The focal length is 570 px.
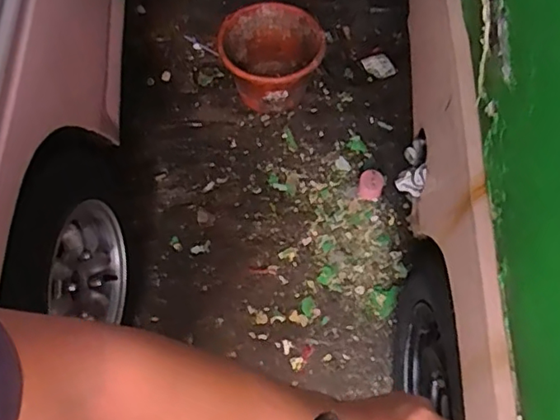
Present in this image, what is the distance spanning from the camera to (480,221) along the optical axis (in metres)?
0.65

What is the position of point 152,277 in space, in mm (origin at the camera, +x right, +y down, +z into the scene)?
(-310, 164, 1390)

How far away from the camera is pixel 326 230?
1.43 metres

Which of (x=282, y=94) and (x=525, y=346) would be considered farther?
(x=282, y=94)

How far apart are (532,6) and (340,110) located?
107.7 centimetres

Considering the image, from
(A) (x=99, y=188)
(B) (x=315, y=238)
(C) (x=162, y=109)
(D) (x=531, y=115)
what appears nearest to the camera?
(D) (x=531, y=115)

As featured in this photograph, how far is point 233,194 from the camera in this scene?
4.827 ft

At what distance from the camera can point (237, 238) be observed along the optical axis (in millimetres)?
1421

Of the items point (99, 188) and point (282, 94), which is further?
point (282, 94)

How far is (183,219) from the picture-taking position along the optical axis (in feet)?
4.74

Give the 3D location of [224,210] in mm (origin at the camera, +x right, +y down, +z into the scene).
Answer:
(-140, 2, 1451)

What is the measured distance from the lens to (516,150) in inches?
21.53

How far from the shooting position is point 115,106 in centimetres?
115.5

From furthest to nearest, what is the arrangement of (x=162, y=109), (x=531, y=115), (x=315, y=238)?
(x=162, y=109) > (x=315, y=238) > (x=531, y=115)

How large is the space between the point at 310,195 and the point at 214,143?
0.966 feet

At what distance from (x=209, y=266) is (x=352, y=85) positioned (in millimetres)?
650

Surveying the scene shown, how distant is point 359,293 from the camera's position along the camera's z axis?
4.458 feet

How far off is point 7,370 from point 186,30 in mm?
1486

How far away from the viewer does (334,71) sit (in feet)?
5.33

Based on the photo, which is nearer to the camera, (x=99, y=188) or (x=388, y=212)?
(x=99, y=188)

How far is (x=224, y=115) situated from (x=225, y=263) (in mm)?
430

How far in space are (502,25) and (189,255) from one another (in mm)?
996

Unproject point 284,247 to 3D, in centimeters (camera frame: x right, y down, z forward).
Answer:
(1.2, 9.1, 140.7)
